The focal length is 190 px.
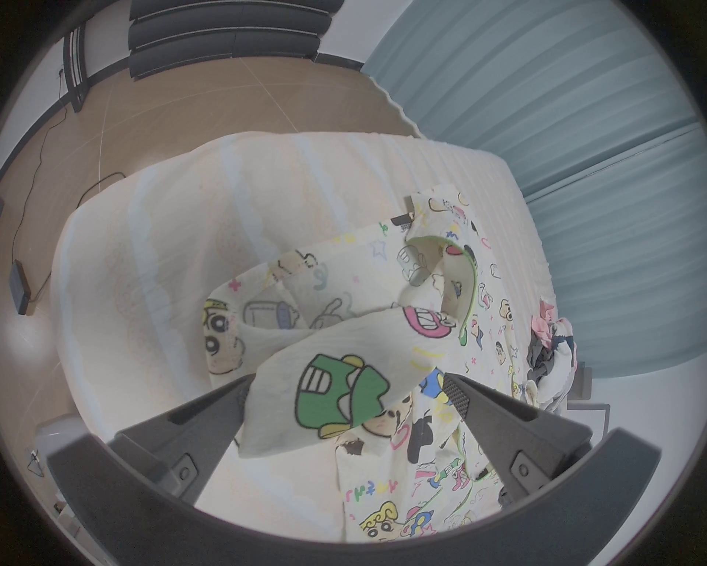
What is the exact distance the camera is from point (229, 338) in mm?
86

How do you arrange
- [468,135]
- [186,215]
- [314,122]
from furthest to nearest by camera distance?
[468,135], [314,122], [186,215]

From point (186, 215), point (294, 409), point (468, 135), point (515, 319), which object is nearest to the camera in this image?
point (294, 409)

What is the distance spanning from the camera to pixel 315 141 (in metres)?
0.179

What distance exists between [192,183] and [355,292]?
152 millimetres

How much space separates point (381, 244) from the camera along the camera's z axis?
7.11 inches

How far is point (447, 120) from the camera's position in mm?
1016

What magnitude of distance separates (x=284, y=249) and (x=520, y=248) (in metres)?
0.657

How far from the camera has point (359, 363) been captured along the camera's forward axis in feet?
0.327

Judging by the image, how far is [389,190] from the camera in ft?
0.683

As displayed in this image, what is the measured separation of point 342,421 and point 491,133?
157.9 cm

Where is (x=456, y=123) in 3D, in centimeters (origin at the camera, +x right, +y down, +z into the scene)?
(72.6, -110.9, 98.7)

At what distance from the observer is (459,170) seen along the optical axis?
0.351 meters

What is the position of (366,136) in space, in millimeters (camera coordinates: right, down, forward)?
(20, -205, 226)

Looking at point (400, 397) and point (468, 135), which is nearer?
point (400, 397)

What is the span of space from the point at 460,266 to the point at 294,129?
35.91 inches

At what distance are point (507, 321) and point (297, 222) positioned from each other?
0.352 metres

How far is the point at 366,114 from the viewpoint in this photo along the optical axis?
0.955m

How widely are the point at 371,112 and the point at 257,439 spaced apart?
150.7 centimetres

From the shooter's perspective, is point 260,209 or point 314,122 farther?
point 314,122

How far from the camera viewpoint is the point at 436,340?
11.8 centimetres

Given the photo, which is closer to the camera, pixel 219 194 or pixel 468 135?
pixel 219 194

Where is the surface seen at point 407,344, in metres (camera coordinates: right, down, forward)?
(0.034, 0.038, 0.112)
